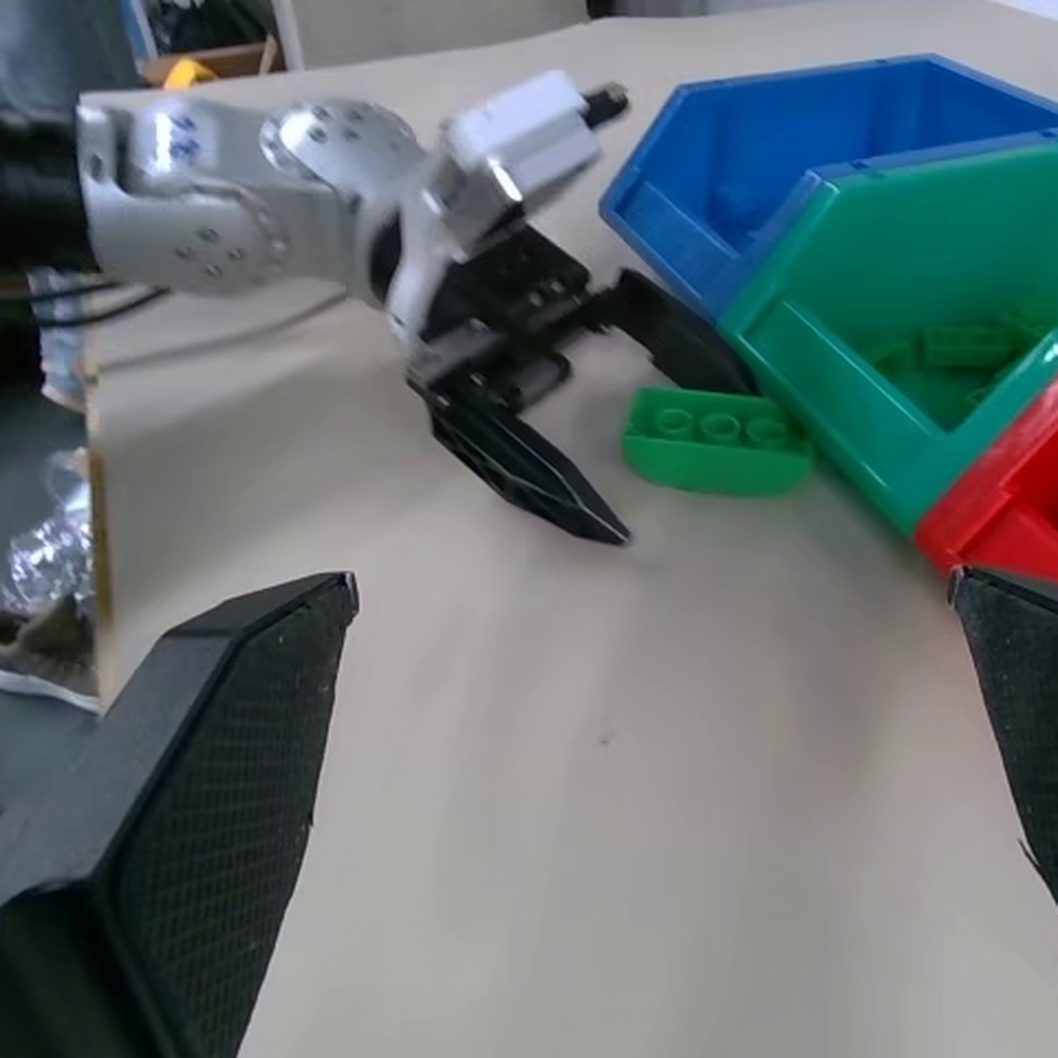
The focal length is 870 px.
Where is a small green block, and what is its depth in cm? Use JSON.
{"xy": [948, 347], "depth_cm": 33.0}
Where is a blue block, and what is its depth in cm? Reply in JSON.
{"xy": [739, 153], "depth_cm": 40.0}
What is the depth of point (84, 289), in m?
0.352
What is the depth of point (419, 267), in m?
0.275
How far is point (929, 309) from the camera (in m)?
0.340
